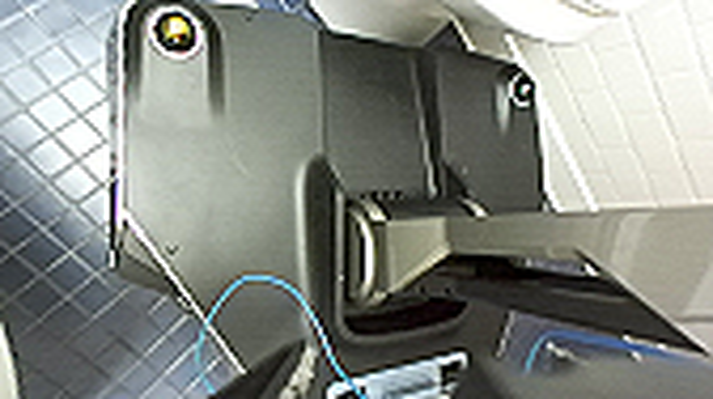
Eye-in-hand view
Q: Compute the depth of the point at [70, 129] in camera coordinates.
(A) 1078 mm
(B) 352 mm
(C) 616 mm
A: (C) 616 mm
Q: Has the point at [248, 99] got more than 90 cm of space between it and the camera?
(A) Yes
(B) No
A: (B) No
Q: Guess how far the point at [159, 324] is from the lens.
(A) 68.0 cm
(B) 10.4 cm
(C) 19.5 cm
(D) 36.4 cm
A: (A) 68.0 cm
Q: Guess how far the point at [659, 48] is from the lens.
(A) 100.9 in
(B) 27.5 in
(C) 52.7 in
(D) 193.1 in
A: (B) 27.5 in
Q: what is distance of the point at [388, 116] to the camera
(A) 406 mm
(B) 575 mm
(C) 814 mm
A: (B) 575 mm
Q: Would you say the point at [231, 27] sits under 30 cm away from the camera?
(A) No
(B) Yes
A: (A) No
